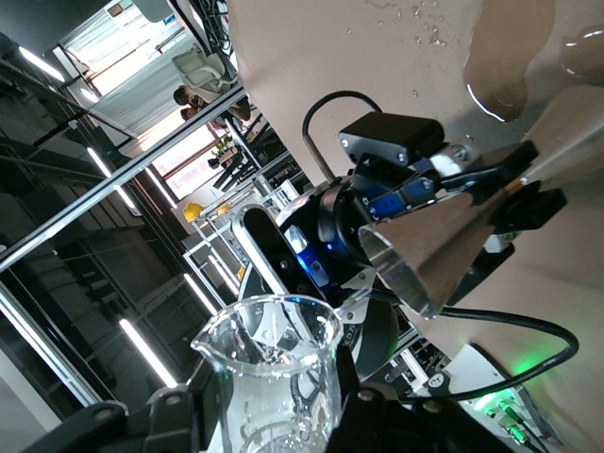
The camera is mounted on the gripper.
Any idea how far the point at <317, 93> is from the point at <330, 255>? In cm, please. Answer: Around 49.2 centimetres.
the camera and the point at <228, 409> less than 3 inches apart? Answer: No.
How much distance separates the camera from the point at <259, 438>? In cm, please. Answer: Around 12.7 centimetres.
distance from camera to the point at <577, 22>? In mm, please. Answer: Around 206 millimetres.
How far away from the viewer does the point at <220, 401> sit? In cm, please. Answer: Around 13.0 centimetres.
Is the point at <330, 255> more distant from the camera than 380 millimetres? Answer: No.
